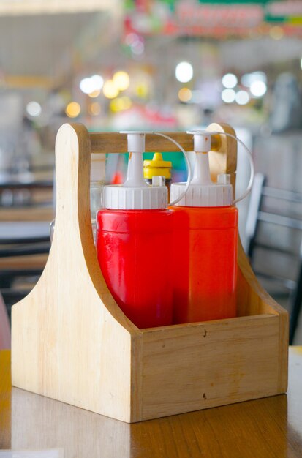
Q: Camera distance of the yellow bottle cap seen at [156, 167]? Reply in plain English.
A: The yellow bottle cap seen at [156, 167] sits about 94 cm away.
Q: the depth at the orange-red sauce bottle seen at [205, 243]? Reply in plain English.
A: The camera is 91 cm from the orange-red sauce bottle seen at [205, 243].
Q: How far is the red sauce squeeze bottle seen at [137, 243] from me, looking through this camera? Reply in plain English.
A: Approximately 87 cm.
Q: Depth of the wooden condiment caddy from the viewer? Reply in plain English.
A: I'd estimate 85 cm.
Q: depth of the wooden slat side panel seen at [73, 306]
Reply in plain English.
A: About 89 cm.
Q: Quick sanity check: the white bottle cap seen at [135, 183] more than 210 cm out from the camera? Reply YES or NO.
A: NO
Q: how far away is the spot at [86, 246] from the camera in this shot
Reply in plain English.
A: The spot at [86, 246] sits about 88 cm away.
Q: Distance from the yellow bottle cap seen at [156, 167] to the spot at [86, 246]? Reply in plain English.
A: Approximately 11 cm.
